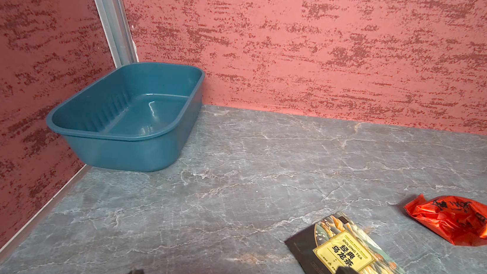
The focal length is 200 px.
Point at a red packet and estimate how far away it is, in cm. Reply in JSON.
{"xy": [462, 219], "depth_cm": 21.3}
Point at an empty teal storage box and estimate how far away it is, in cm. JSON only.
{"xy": [125, 152], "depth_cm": 24.5}
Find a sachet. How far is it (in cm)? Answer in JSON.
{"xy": [346, 250], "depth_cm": 20.8}
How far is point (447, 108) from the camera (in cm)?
40.2
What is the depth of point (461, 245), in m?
0.220
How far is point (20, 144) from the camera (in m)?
0.251
